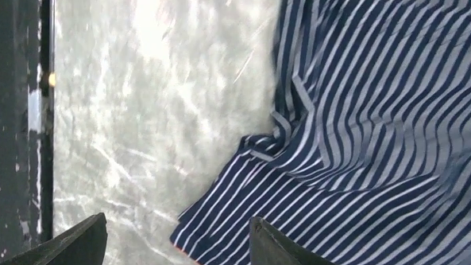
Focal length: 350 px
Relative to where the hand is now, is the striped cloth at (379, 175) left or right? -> Right.
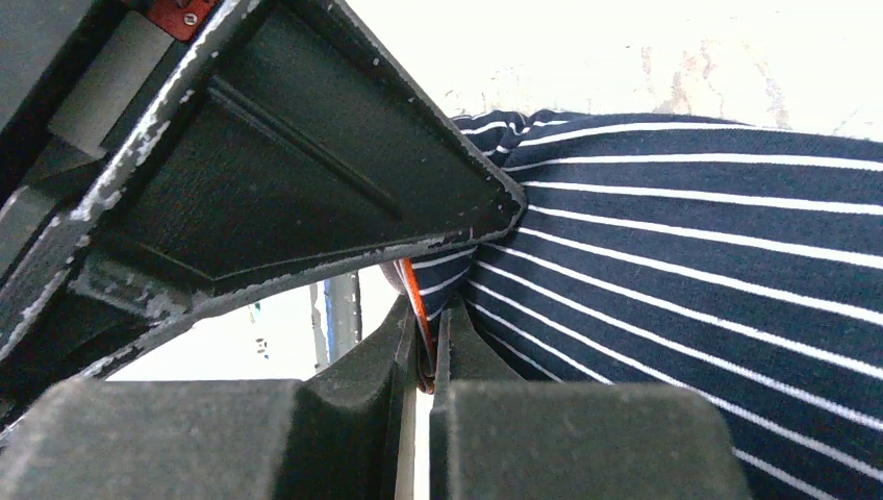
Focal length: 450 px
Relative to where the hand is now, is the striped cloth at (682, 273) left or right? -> Right.
